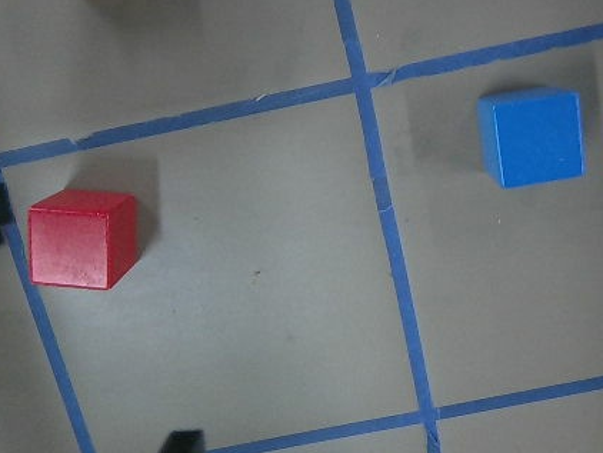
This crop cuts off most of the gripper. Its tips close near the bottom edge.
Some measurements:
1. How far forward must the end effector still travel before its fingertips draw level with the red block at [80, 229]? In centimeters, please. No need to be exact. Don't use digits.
twenty-three centimetres
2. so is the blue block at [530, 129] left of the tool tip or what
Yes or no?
no
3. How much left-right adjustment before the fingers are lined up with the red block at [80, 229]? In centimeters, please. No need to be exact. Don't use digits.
seventeen centimetres left
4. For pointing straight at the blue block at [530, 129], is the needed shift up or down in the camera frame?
up
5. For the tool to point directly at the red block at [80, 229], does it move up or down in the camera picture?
up
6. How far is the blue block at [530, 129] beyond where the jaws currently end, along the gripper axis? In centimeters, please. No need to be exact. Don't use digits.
twenty-two centimetres
